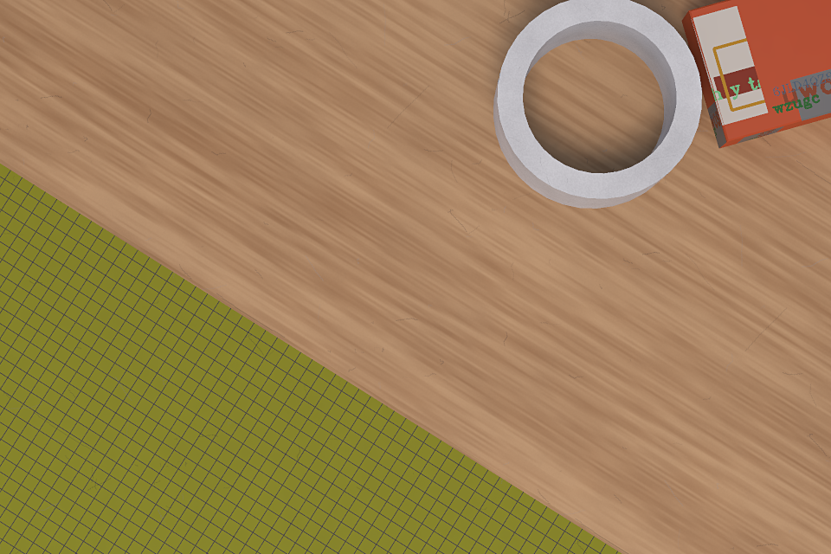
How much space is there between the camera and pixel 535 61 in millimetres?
1017

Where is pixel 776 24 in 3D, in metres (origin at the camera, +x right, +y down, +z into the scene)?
(0.182, -0.127, 1.000)

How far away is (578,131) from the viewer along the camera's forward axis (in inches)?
40.32

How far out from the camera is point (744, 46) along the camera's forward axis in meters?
0.999

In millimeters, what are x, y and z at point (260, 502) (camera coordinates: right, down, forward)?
(-133, 194, 1703)

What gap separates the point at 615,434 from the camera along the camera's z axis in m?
1.014

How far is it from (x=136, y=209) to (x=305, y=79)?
0.111 m

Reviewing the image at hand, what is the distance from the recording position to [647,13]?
0.980m

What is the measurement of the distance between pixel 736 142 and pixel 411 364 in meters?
0.202

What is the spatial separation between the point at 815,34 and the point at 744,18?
0.122ft

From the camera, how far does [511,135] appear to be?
976 mm

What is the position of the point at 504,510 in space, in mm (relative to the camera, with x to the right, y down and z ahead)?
(76, 201, 1703)

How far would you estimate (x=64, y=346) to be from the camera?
1.711m

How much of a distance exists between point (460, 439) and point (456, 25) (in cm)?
21.4

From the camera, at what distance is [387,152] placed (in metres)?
1.023

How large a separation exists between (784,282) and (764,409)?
0.066m

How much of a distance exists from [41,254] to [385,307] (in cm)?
76.4

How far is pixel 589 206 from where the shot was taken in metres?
1.012
